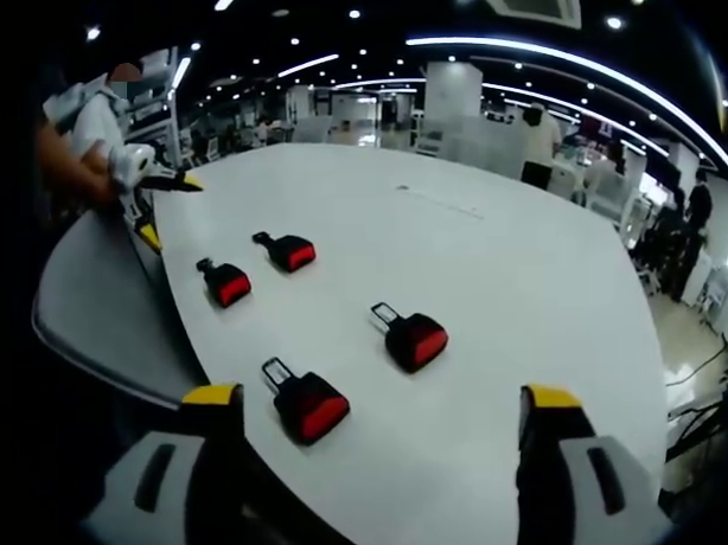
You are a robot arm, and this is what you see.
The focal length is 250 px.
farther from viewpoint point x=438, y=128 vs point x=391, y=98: point x=391, y=98
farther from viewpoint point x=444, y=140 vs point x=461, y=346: point x=444, y=140
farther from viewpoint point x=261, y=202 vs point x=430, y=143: point x=430, y=143
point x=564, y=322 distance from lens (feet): 0.9
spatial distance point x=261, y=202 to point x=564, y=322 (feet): 2.3
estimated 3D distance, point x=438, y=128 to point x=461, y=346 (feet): 10.2
